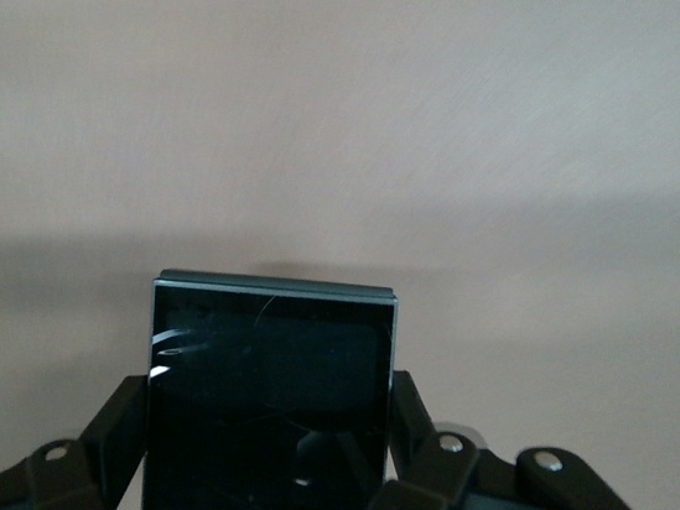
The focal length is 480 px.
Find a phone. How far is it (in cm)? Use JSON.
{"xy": [269, 383], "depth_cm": 13.7}
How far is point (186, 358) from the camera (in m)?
0.138
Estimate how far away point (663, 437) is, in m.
0.198
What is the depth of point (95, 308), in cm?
19.9
